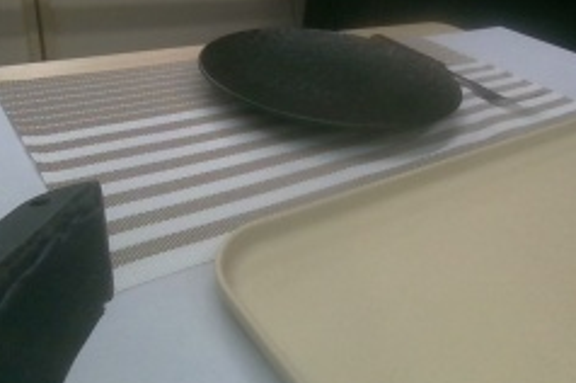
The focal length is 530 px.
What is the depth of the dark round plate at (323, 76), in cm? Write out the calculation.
Actual span ≈ 20.0 cm
Opposite edges: (201, 62), (461, 94)
Span in pixels = √((461 - 201)² + (94 - 62)²) = 262 px
Distance = focal length · actual span / span in pixels = 530 · 20.0 / 262 = 40.5 cm
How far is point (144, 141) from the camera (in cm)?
32.6
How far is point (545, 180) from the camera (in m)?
0.342
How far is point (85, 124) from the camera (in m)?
0.335
